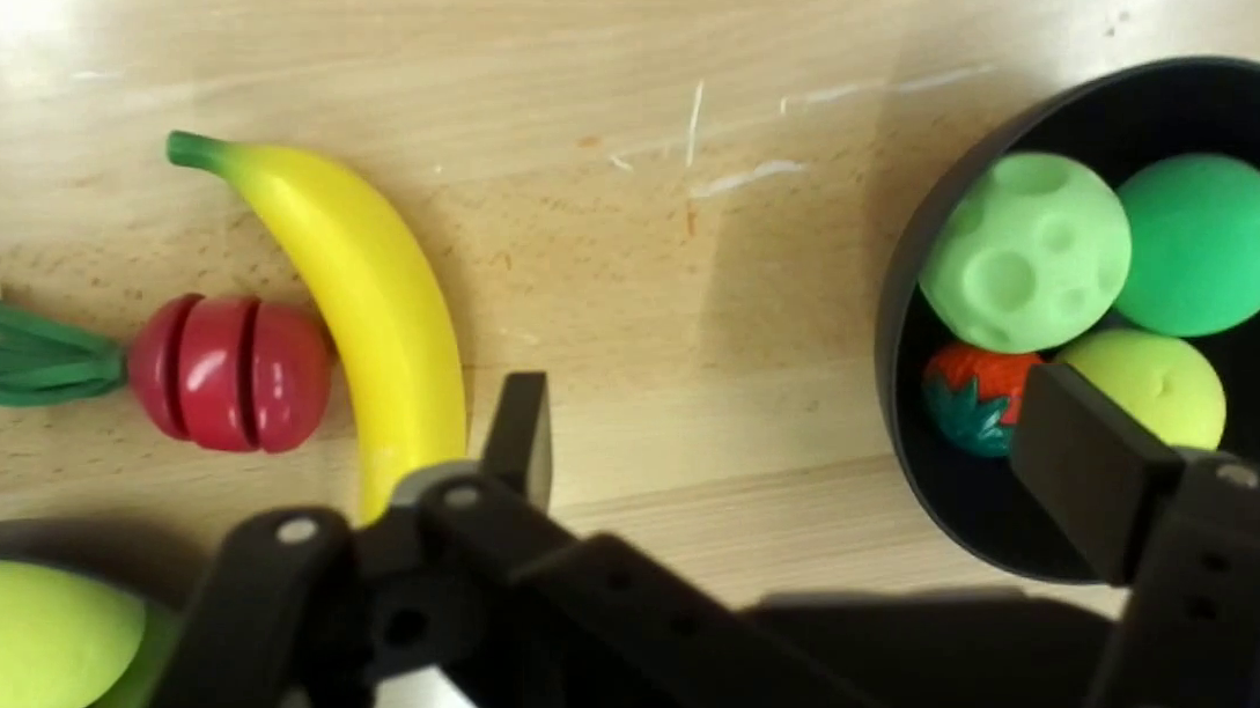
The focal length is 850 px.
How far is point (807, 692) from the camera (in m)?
0.073
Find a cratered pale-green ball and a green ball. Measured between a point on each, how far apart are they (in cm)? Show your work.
Cratered pale-green ball: at (1025, 252), depth ~ 25.7 cm
Green ball: at (1205, 246), depth ~ 26.7 cm
Offset in the image plane ~ 6.0 cm
Depth offset = 26.7 - 25.7 = 1.0 cm
Straight-line distance = sqrt(offset in the image plane**2 + depth offset**2) = sqrt(6.0**2 + 1.0**2) = 6.1 cm
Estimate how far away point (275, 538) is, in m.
0.101
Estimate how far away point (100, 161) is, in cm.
28.5
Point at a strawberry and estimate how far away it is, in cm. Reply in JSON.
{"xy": [977, 396], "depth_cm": 29.3}
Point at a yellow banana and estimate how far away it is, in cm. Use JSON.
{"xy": [383, 304], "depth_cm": 26.1}
